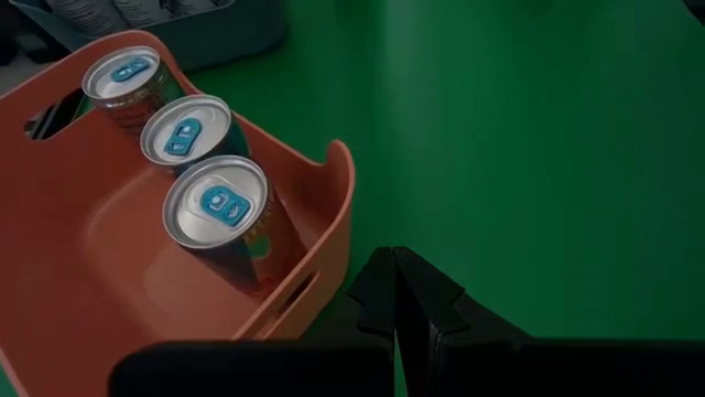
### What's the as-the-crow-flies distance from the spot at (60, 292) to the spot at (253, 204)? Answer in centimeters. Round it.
approx 18 centimeters

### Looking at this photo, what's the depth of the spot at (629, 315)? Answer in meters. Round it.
Maybe 0.24 meters.

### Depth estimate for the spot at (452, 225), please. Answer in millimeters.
I'd estimate 296 millimeters.

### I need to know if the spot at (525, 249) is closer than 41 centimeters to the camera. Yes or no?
yes

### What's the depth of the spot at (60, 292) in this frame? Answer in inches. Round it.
10 inches, roughly.

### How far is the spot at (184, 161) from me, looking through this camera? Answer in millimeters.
About 189 millimeters from the camera.

